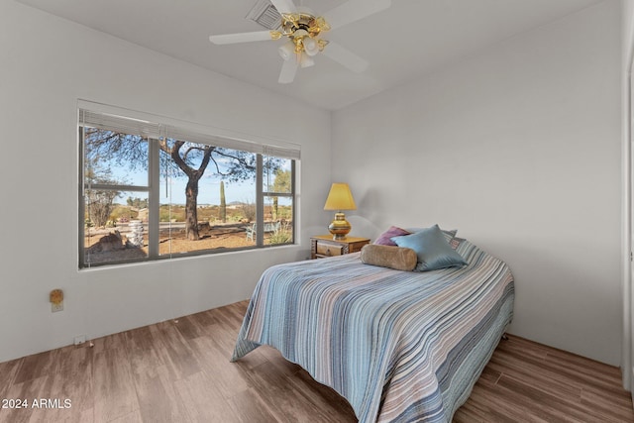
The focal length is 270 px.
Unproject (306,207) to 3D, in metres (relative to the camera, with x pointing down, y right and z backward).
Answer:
(-0.06, -0.15, -3.86)

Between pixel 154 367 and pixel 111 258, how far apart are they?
1170 millimetres

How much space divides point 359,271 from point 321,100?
2641 millimetres

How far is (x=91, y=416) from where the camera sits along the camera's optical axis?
1445mm

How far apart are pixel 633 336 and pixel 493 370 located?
2.62 ft

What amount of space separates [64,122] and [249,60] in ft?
5.44

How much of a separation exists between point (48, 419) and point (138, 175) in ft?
6.24

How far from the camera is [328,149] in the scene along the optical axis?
4.13m

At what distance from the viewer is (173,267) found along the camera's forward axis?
2727 millimetres

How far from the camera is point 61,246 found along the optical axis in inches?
84.7

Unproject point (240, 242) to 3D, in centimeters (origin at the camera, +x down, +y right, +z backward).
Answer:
(39, -97, -341)

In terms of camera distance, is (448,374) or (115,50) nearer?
(448,374)

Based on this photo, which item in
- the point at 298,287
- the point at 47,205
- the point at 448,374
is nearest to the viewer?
the point at 448,374

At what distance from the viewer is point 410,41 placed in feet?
7.84

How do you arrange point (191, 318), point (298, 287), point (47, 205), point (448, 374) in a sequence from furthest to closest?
point (191, 318)
point (47, 205)
point (298, 287)
point (448, 374)

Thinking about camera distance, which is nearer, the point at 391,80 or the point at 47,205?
the point at 47,205

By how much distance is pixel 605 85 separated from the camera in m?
1.99

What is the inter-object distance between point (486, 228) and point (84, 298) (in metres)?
3.61

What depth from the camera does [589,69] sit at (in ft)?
6.72

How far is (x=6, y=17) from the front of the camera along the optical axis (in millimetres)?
1934

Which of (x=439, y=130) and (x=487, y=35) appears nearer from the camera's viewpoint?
(x=487, y=35)

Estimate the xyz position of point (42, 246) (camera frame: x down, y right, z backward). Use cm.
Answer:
(27, -211, -207)

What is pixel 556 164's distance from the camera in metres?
2.18
